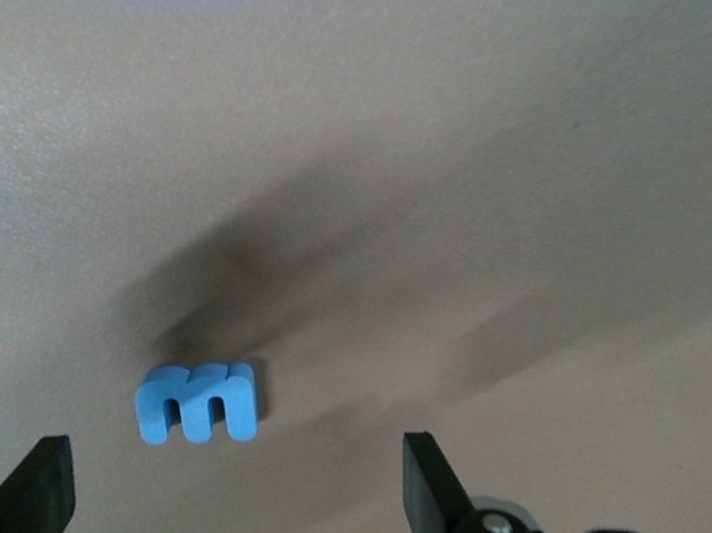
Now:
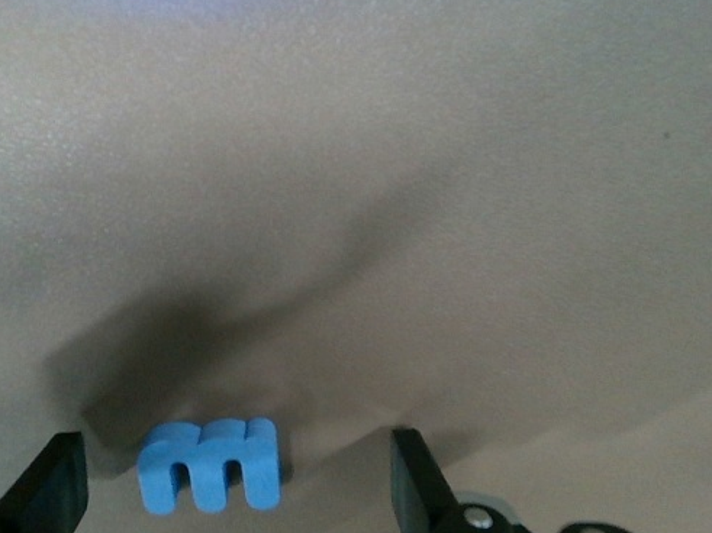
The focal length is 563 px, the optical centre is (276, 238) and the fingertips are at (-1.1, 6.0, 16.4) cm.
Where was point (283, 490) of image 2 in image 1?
[260, 424]
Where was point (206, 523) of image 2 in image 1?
[194, 451]
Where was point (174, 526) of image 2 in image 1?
[167, 454]
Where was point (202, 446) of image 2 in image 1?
[191, 385]
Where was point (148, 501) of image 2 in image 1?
[145, 433]
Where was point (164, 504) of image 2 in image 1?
[158, 435]
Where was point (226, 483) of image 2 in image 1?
[211, 417]
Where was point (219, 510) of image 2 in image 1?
[205, 440]
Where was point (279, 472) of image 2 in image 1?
[256, 409]
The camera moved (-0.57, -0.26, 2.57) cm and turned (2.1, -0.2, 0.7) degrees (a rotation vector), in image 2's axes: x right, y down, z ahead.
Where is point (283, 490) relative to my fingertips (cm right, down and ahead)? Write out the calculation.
Match in image 1: (260, 424)
Lens distortion: small
Corrected for the turn = (260, 424) rotated by (-2.1, 0.2, -0.7) degrees = (264, 447)
Disparity in y = 447 − 490 = -43 px
Pixels from centre = 447 − 238 = 209 px
Depth = (focal length × move down − pixels from centre × move ahead) ÷ disparity = (563 × (-0.26) − 209 × 2.57) ÷ (-43) = (-146.38 − 537.13) ÷ (-43) = -683.51 ÷ (-43) = 15.9 cm
Right of the camera = (x − centre x) × depth ÷ focal length = (283 − 276) × 15.9 ÷ 563 = 0.2 cm
Down from the camera = (y − centre y) × depth ÷ focal length = (490 − 238) × 15.9 ÷ 563 = 7.1 cm
Offset = (right, down, depth) − fingertips = (0.2, 7.1, 15.9) − (-1.1, 6.0, 16.4) = (1.3, 1.1, -0.5) cm
Is that point where the fingertips would close? maybe
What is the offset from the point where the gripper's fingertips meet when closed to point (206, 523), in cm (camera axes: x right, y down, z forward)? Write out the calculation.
Match in image 1: (194, 451)
Lens distortion: small
Corrected for the turn = (194, 451) rotated by (-2.1, 0.2, -0.7) degrees = (198, 476)
Disparity in y = 476 − 523 = -47 px
Pixels from centre = 476 − 238 = 238 px
Depth = (focal length × move down − pixels from centre × move ahead) ÷ disparity = (563 × (-0.26) − 238 × 2.57) ÷ (-47) = (-146.38 − 611.66) ÷ (-47) = -758.04 ÷ (-47) = 16.1 cm
Right of the camera = (x − centre x) × depth ÷ focal length = (206 − 276) × 16.1 ÷ 563 = -2.0 cm
Down from the camera = (y − centre y) × depth ÷ focal length = (523 − 238) × 16.1 ÷ 563 = 8.2 cm
Offset = (right, down, depth) − fingertips = (-2.0, 8.2, 16.1) − (-1.1, 6.0, 16.4) = (-0.9, 2.2, -0.3) cm
Is that point where the fingertips would close? no
